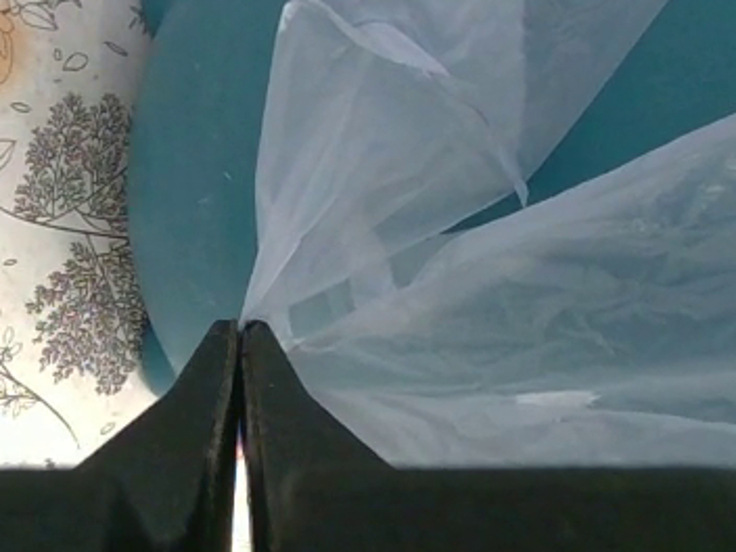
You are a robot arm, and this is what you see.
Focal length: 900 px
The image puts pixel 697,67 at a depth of 14.8 cm.
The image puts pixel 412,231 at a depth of 16.1 cm.
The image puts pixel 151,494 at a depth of 7.8 cm.
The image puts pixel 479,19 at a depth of 15.7 cm.
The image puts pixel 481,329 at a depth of 15.4 cm.
